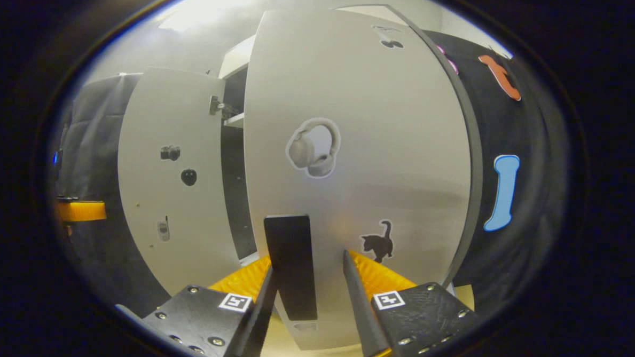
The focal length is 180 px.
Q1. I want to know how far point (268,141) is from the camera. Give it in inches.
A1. Roughly 5.3in.

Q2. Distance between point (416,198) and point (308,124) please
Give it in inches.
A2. They're about 4.4in apart.

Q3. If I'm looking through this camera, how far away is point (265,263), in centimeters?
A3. 11.3cm, roughly.

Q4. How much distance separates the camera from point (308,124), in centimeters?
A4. Around 13.3cm.

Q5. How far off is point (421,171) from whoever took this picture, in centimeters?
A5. That's 12.2cm.

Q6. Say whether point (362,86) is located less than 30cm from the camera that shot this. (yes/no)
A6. Yes.

